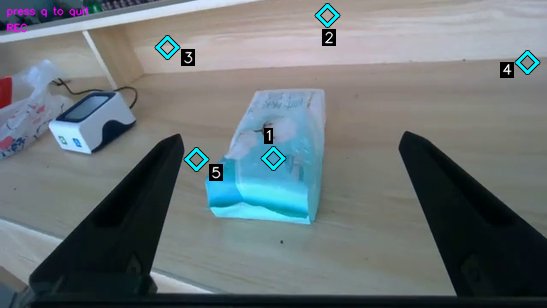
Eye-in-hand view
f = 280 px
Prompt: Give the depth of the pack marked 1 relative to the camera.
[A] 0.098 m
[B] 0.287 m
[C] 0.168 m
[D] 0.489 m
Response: B

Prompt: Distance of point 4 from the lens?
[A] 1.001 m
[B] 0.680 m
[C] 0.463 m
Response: C

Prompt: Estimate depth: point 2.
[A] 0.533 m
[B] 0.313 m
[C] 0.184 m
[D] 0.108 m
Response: A

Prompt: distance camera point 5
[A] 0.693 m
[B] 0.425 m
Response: B

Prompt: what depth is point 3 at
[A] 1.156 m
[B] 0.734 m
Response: B

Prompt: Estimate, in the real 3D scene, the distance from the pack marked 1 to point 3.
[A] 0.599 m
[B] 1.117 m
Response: A

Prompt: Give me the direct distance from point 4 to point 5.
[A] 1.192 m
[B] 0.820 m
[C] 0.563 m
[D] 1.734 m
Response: C

